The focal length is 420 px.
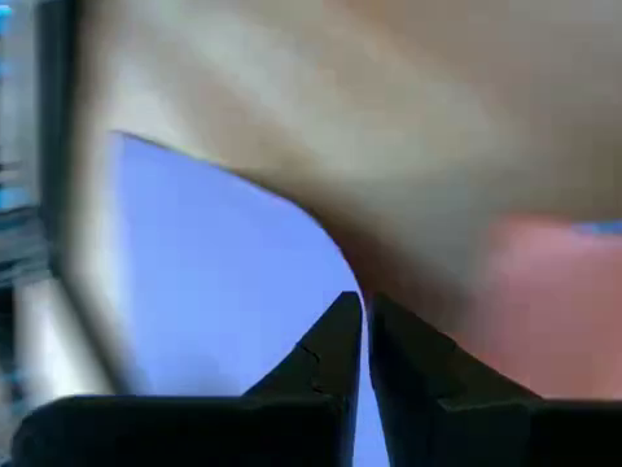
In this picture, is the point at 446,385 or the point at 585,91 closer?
the point at 446,385

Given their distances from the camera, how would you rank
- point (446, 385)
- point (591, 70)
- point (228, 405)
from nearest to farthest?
point (228, 405)
point (446, 385)
point (591, 70)

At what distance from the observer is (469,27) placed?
0.128 meters

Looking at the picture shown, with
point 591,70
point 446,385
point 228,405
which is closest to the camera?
point 228,405

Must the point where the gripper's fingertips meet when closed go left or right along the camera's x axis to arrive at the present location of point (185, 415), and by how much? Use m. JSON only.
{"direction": "left", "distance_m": 0.025}

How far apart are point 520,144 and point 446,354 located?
0.081m

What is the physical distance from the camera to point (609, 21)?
102 millimetres

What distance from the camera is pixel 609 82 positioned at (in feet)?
0.341

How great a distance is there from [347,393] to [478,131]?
10.3 cm

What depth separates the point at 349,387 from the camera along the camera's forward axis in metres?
0.063

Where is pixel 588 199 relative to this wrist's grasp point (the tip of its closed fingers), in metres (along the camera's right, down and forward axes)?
(0.062, -0.030, 0.002)

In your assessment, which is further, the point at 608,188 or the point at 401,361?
the point at 608,188

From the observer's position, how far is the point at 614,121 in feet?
0.343

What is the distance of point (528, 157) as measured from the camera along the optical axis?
12.1 centimetres

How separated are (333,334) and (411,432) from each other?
21 mm

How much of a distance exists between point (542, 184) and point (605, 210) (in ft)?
0.060

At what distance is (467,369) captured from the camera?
0.065m

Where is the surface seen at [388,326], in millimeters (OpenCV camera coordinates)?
(16, 19, 84)

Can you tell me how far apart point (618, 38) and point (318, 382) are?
11.1cm

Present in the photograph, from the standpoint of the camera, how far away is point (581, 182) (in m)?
0.113

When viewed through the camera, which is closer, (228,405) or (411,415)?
(228,405)

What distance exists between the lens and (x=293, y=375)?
2.48 inches

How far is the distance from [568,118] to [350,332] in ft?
0.286

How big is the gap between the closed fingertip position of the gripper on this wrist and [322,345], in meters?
0.037

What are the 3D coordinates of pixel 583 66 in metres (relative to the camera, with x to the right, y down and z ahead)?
(0.072, -0.044, 0.108)

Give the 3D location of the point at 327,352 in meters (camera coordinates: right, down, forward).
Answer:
(0.003, 0.020, 0.071)
